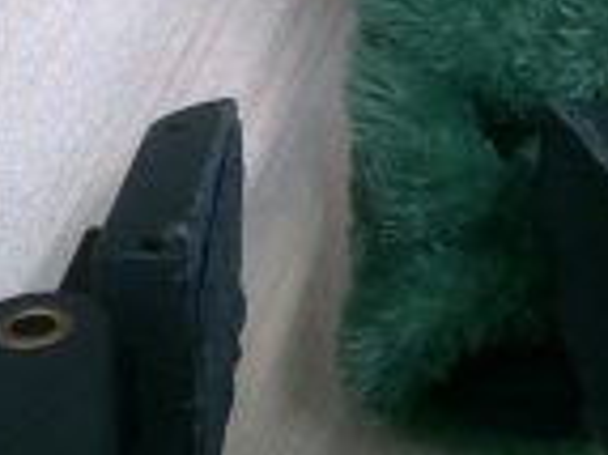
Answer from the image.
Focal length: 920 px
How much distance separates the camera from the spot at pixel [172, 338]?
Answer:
Roughly 7.0 centimeters
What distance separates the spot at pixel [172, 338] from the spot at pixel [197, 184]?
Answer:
Roughly 1.4 centimeters
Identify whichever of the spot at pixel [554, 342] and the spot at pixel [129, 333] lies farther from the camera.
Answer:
The spot at pixel [554, 342]
